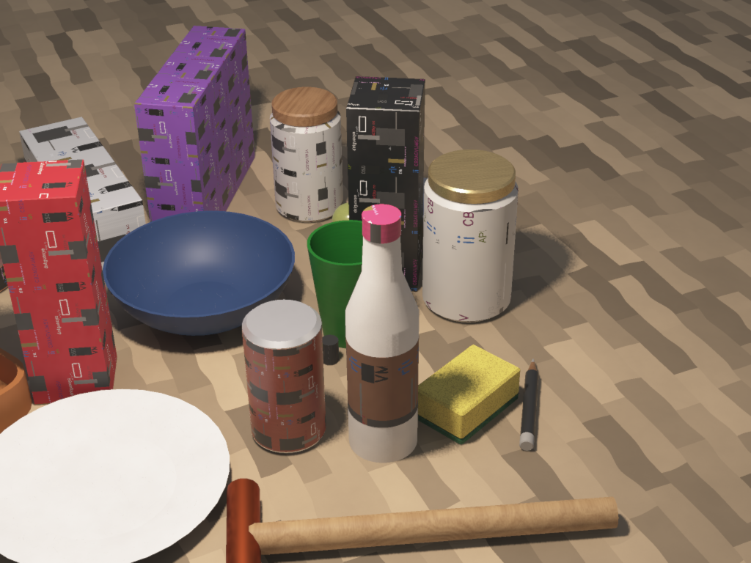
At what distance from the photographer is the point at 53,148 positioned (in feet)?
4.392

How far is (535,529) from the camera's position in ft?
3.070

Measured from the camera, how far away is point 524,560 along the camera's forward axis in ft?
3.044

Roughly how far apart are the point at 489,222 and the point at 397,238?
0.218m

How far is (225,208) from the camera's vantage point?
4.446 feet

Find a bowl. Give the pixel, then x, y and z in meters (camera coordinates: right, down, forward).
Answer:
[199,270], at (-0.185, -0.011, 1.247)

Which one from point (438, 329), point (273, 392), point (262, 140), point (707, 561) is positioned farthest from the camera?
point (262, 140)

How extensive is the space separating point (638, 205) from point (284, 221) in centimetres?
40.5

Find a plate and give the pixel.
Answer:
(107, 477)

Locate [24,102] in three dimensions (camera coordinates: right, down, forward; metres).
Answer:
(-0.469, -0.239, 1.592)

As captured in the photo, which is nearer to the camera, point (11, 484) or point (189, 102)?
point (11, 484)

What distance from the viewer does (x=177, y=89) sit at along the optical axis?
123.8 cm

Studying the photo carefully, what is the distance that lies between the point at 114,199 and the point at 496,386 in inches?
18.34

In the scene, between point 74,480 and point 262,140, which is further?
point 262,140

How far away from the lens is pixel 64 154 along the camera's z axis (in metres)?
1.327

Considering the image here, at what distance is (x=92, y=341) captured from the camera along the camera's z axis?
1.050 meters

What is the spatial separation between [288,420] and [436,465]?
132 millimetres

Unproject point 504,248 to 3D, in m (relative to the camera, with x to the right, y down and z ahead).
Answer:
(0.123, -0.032, 1.140)

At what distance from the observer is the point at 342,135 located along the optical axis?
150.9 centimetres
